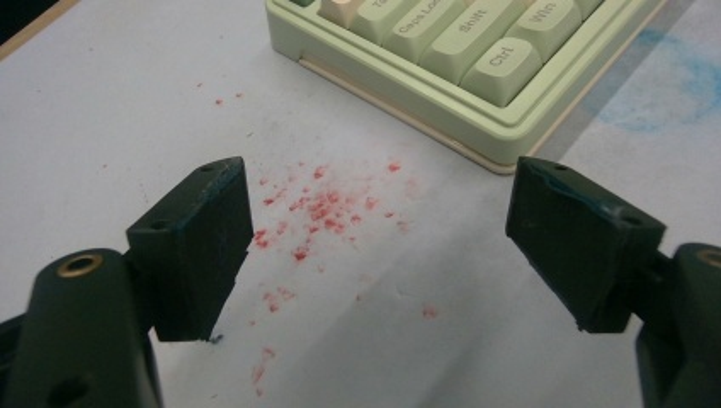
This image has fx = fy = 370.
camera-to-point at (235,194) distance	4 inches.
Euclidean distance the point at (51,114) to the point at (468,351)	11 inches.
direct distance the point at (235,194)–the point at (533,381)	4 inches.
the point at (459,317) depth (from camera)	5 inches.
depth reading for the point at (468,351)	4 inches.
nearer of the point at (570,19) and the point at (22,250)	The point at (570,19).
